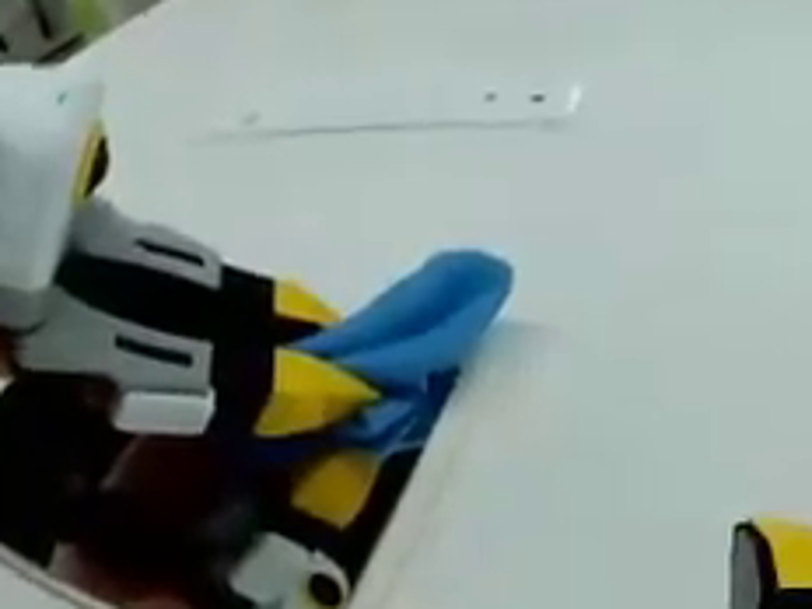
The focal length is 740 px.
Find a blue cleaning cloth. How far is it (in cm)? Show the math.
Location: (414, 337)
Edges: (382, 296), (446, 397)
Apparent size = sqrt((446 - 382)^2 + (397 - 296)^2) = 120 px
Physical size ≈ 4.7 cm
Depth = focal length * physical size / apparent size = 740 * 4.7 / 120 = 29.0 cm
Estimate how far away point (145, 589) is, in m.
0.228
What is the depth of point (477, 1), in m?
0.681
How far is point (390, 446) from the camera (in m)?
0.257
